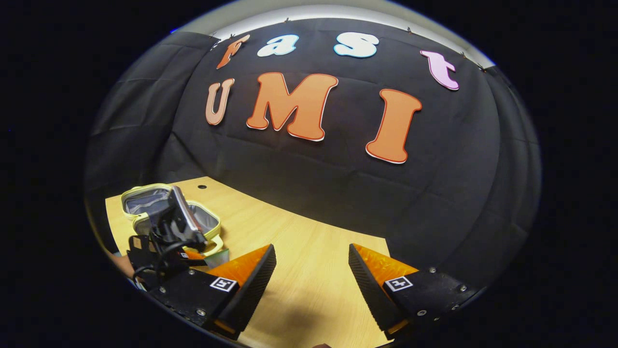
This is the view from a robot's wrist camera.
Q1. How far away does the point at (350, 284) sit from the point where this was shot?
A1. 327 millimetres or so.

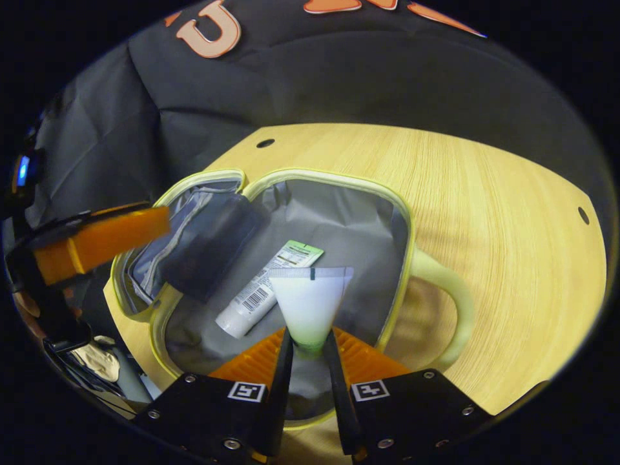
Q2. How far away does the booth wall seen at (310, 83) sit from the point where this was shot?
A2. 370 millimetres or so.

